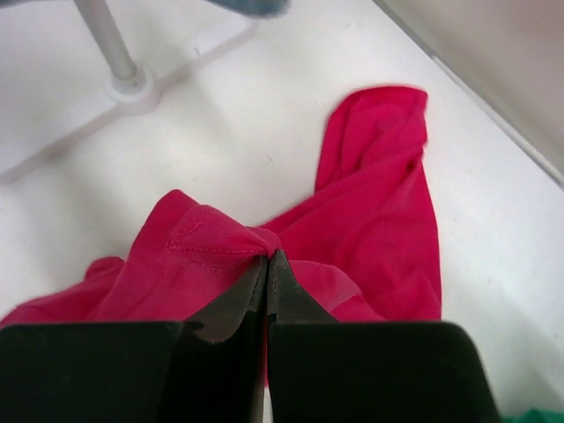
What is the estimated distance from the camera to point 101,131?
396mm

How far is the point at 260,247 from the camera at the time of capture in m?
0.142

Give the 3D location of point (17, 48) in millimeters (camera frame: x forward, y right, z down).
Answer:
(420, -325, -201)

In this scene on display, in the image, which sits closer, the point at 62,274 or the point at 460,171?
the point at 62,274

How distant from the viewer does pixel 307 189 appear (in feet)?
1.297

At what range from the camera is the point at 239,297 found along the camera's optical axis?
0.093m

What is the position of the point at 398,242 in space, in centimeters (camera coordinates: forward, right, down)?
(35.5, 11.7, 2.9)

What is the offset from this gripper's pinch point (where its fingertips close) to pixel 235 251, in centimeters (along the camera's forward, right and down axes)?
(-0.3, -1.5, -0.3)

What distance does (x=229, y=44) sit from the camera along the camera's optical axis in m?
0.438

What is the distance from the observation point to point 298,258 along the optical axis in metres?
0.344

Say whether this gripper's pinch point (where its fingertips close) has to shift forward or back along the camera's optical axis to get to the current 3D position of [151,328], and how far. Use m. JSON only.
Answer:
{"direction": "back", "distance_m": 0.116}

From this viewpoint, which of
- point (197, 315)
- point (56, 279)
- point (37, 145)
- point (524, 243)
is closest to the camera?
point (197, 315)

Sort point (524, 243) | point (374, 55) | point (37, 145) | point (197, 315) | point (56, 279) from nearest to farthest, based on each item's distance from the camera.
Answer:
point (197, 315) < point (56, 279) < point (37, 145) < point (524, 243) < point (374, 55)

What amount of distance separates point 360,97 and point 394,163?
10.1cm

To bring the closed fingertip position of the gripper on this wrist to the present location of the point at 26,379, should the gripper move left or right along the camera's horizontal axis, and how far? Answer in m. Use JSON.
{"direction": "left", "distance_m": 0.018}

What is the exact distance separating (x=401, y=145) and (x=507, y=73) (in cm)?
18.1

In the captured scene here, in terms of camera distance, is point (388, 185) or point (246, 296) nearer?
point (246, 296)

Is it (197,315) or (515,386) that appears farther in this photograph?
(515,386)

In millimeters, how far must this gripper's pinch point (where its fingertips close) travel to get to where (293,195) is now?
246

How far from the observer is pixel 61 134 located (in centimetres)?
37.6

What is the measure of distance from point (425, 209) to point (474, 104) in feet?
0.605

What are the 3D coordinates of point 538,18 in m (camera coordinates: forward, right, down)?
(0.371, 0.273, -0.211)

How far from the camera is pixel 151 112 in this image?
1.339 feet

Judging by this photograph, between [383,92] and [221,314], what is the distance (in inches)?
16.10

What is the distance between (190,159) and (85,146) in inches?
4.69

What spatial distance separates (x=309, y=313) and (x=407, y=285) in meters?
0.287

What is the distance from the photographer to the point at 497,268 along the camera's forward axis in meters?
0.388
